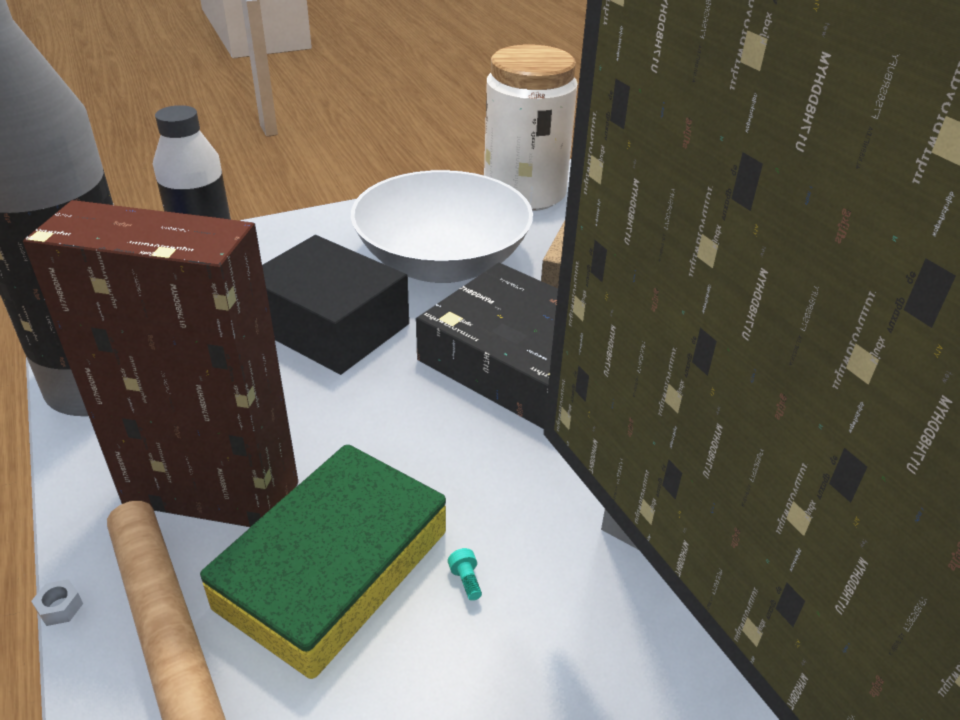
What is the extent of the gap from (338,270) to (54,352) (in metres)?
0.193

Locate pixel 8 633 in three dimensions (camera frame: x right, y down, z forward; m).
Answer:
(-0.630, 0.365, 1.102)

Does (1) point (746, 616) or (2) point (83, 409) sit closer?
(1) point (746, 616)

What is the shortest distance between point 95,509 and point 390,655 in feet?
0.658

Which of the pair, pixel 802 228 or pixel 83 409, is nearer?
pixel 802 228

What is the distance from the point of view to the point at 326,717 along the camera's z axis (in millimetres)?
386

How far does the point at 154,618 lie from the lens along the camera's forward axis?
0.396 m

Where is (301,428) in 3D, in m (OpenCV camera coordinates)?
(-0.116, 0.044, 0.535)

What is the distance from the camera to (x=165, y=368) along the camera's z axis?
0.402 meters

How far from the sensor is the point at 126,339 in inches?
15.55

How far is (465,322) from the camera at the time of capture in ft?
1.850

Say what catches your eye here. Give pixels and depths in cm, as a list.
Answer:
- sponge (325, 558): 41.9 cm
- bottle (188, 166): 62.2 cm

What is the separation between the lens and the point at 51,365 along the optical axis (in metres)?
0.513

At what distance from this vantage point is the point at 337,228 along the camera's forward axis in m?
0.733

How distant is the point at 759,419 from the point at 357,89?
2560 millimetres

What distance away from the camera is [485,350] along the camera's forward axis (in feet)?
1.774

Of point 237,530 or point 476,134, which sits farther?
point 476,134

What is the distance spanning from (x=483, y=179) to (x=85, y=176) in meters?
0.344
